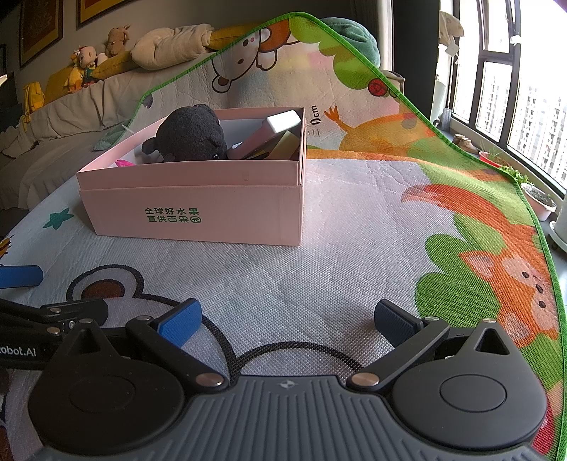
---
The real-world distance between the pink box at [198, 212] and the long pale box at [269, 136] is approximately 10.1 cm.
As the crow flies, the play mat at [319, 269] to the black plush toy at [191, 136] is 17.7 cm.
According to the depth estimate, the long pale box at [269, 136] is 23.4 cm from the camera.
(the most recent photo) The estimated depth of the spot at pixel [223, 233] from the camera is 19.9 cm.
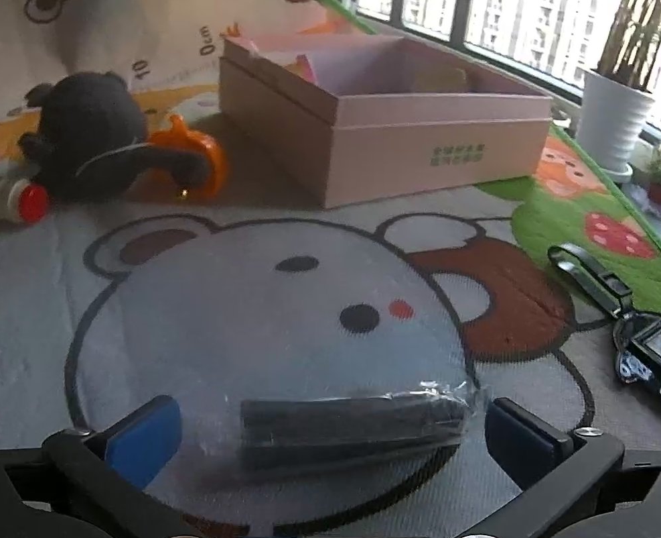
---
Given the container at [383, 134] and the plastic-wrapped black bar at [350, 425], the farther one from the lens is the container.
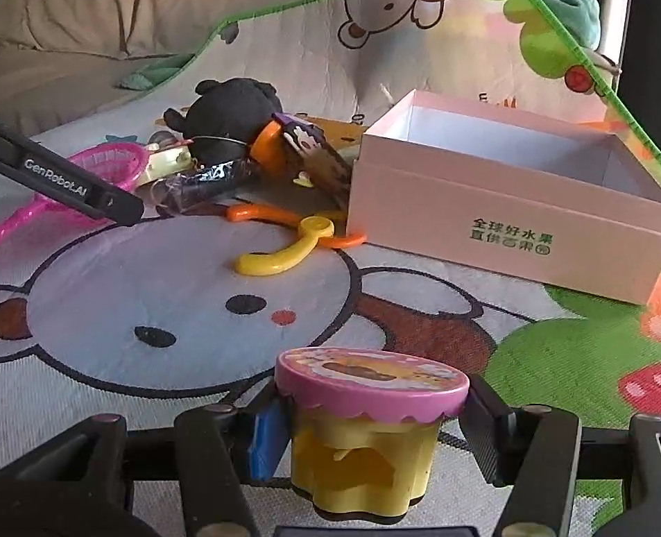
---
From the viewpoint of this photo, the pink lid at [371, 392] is 10.3 cm away.
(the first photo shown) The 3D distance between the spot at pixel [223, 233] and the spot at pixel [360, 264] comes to 10.5 cm.
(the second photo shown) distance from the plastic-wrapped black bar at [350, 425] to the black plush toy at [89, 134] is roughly 21.5 cm
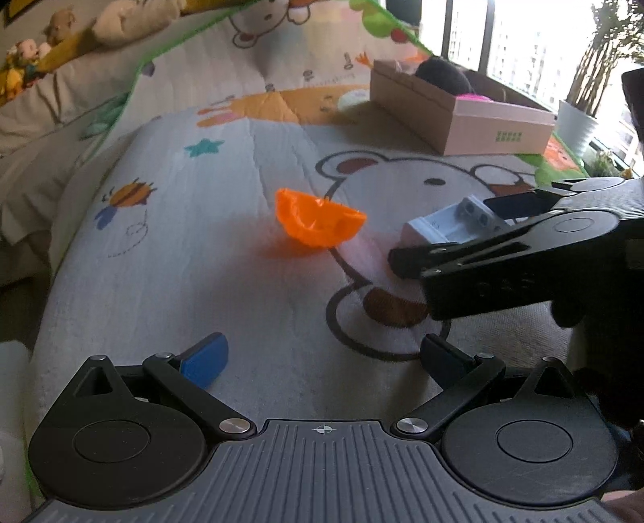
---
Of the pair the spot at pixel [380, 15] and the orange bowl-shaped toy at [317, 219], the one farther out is the spot at pixel [380, 15].
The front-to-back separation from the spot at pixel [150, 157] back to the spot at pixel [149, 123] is 10.3 cm.
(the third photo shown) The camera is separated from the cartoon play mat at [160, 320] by 24.2 cm.
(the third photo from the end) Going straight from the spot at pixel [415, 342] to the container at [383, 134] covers 13.2 cm.
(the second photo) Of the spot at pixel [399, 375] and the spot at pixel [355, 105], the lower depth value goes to the spot at pixel [399, 375].
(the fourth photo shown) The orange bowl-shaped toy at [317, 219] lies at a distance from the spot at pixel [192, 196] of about 12.7 cm.
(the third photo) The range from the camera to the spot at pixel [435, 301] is 27.7 cm.
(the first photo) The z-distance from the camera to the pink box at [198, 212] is 18.8 cm.
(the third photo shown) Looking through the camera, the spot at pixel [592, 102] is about 65.0 cm away.
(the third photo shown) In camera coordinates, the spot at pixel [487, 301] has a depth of 28.1 cm.
